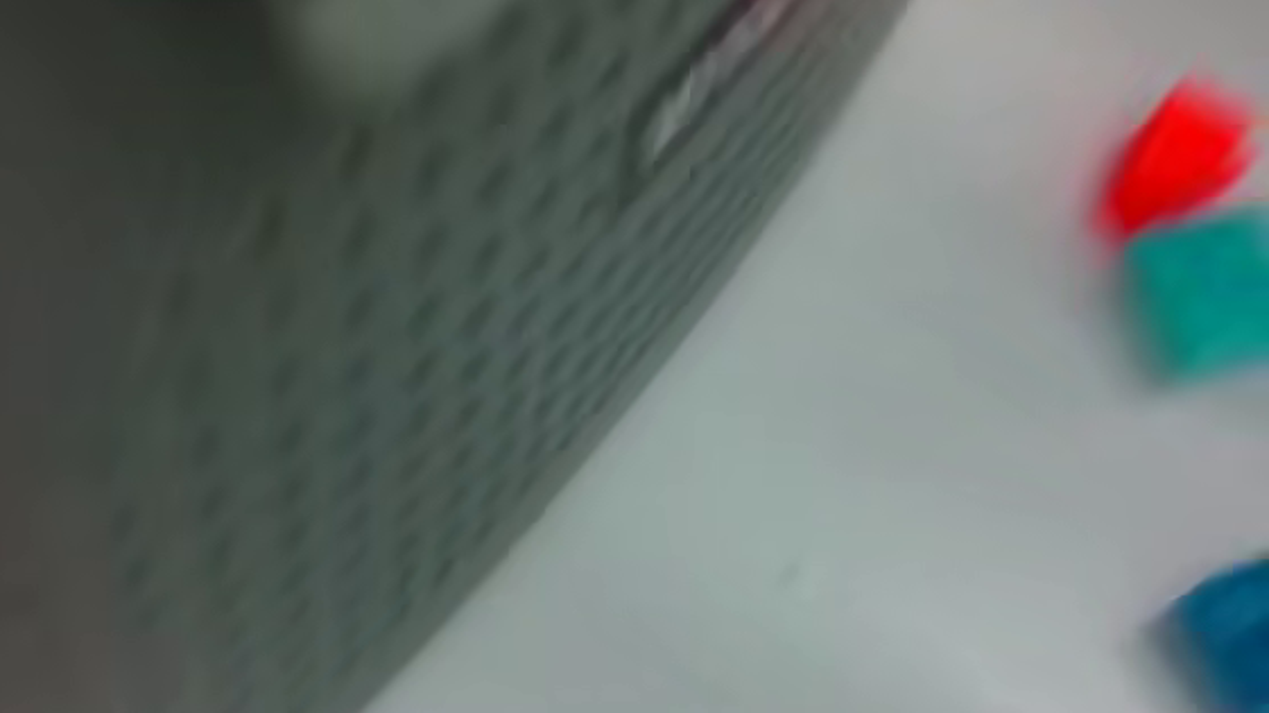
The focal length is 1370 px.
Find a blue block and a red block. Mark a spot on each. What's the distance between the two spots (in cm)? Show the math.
Blue block: at (1195, 272), depth ≈ 29.4 cm
Red block: at (1190, 150), depth ≈ 30.5 cm
Gap in the image plane ≈ 2.9 cm
Depth gap = 30.5 − 29.4 = 1.1 cm
Straight-line distance = √(gap in the image plane² + depth gap²) = √(2.9² + 1.1²) = 3.1 cm
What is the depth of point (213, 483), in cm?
13.1
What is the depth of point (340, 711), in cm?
22.2
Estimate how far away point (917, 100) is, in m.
0.324
